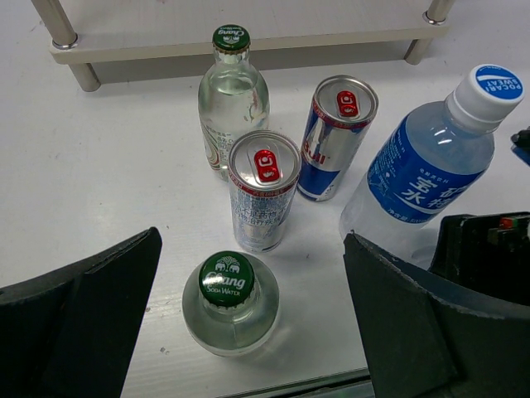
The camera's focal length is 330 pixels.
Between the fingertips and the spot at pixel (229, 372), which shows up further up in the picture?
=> The fingertips
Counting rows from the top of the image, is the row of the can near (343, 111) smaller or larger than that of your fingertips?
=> Smaller
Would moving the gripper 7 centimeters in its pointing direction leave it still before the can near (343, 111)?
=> Yes
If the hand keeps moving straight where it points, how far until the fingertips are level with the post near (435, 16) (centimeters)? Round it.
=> 37 centimeters
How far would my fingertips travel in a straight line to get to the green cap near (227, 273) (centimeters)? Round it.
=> 2 centimeters
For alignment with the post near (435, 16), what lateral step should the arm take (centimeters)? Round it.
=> 22 centimeters right
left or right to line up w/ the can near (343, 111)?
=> Right
